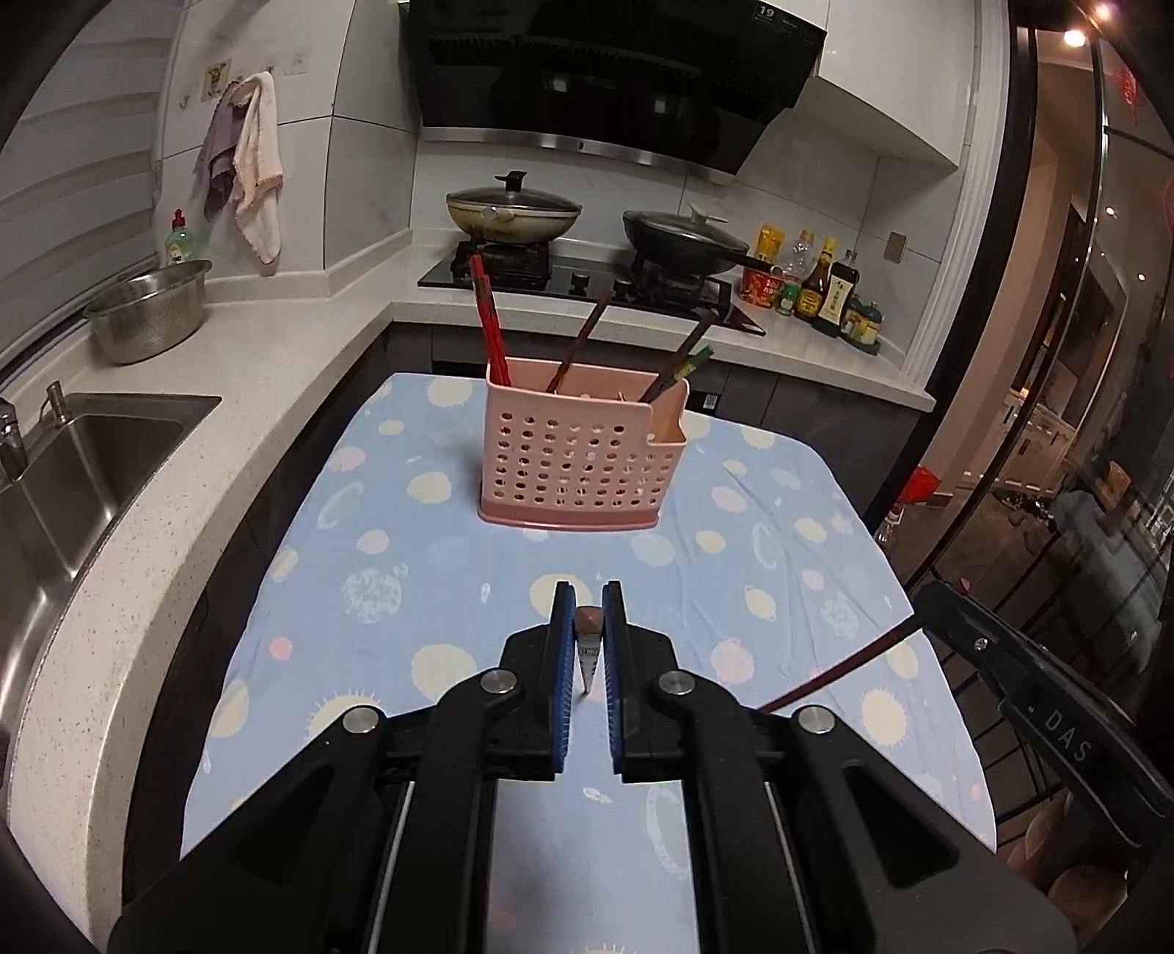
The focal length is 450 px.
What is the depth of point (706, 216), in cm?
89.0
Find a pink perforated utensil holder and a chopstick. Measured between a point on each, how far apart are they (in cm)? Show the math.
Pink perforated utensil holder: at (577, 459), depth ≈ 39.0 cm
Chopstick: at (605, 299), depth ≈ 38.7 cm
Offset in the image plane ≈ 14.7 cm
Depth offset = 39.0 - 38.7 = 0.3 cm
Straight-line distance = √(offset in the image plane² + depth offset²) = √(14.7² + 0.3²) = 14.7 cm
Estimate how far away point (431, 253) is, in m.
1.059
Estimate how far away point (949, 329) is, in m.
0.879
